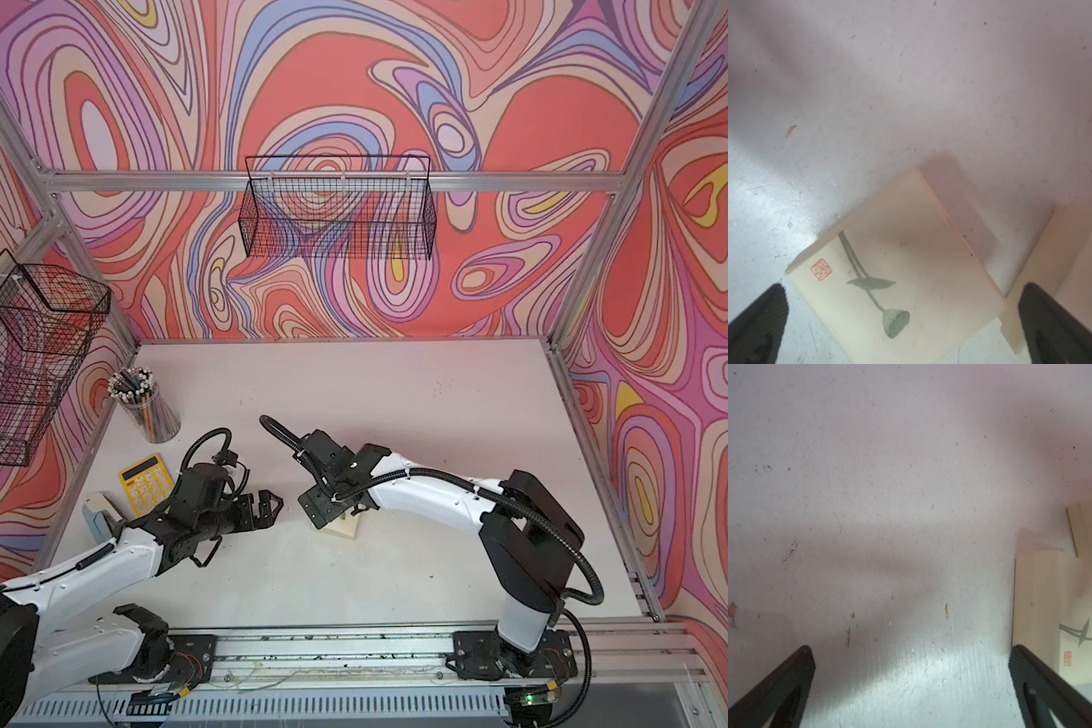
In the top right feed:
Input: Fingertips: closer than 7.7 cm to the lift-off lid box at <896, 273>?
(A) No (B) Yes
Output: B
